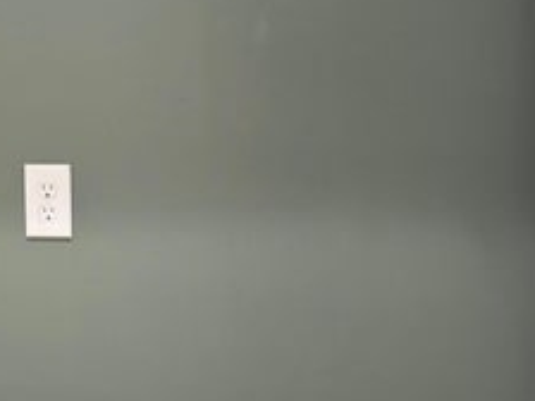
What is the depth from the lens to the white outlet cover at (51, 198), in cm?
245.9
